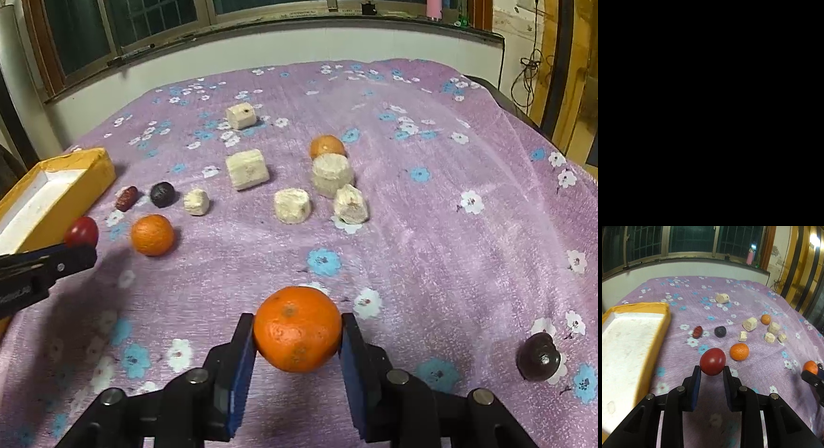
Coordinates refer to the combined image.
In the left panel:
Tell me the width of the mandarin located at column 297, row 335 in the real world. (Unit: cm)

3.2cm

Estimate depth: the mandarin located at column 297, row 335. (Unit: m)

0.094m

